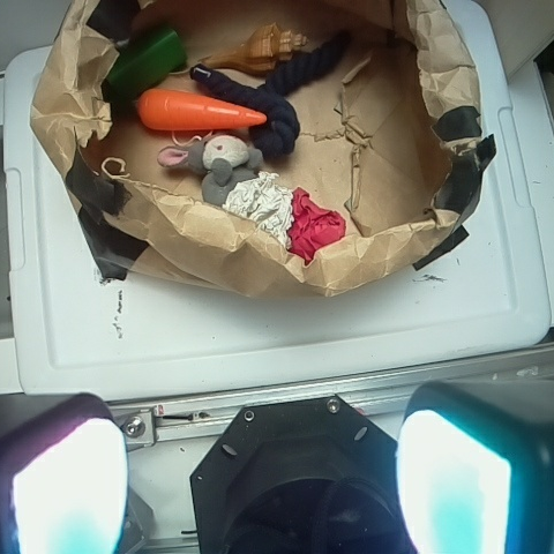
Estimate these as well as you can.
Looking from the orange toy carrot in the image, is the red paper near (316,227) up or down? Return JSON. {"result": "down"}
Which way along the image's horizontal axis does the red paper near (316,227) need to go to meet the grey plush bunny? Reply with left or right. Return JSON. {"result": "left"}
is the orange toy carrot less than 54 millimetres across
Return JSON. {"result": true}
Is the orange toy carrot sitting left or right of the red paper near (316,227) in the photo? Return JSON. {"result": "left"}
